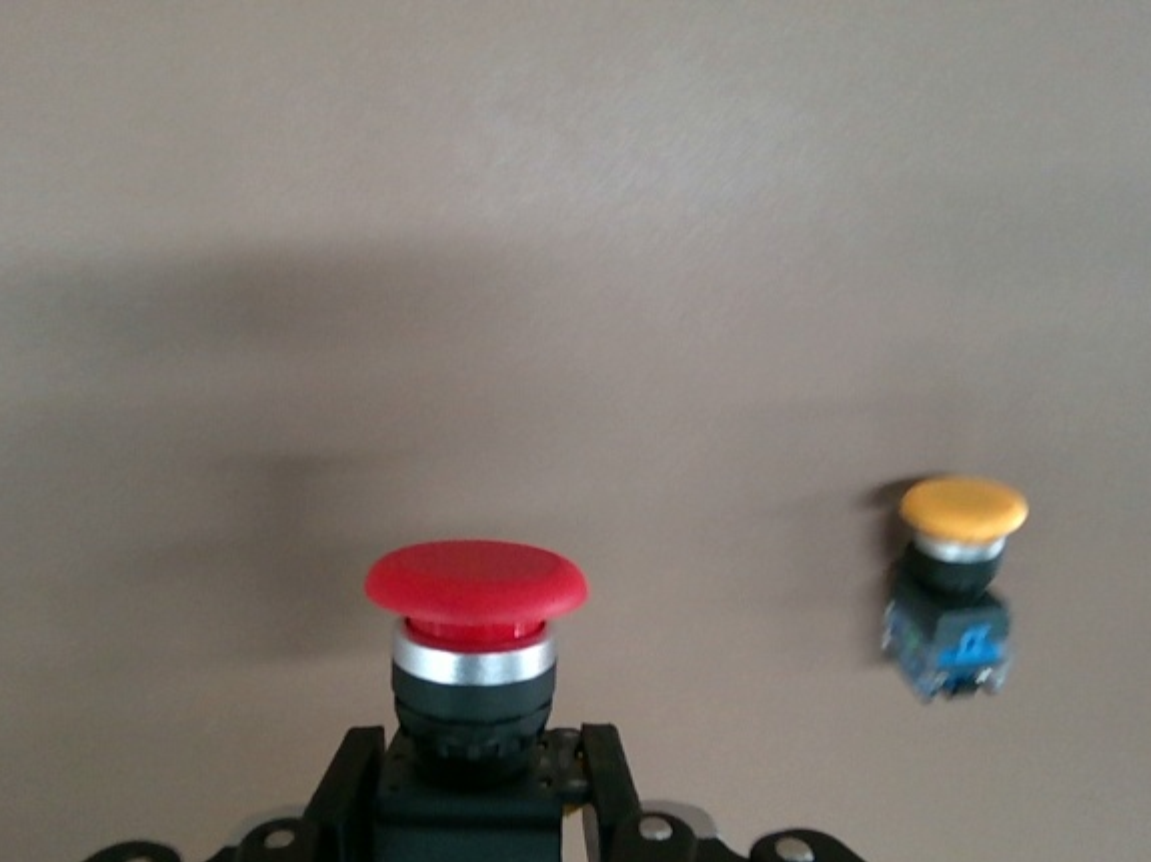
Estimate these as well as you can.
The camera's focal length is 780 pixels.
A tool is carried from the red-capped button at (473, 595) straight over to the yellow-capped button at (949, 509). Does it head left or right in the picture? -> right
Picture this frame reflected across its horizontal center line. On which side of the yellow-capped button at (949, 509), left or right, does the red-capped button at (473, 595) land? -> left
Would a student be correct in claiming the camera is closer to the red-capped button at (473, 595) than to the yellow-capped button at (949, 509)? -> yes
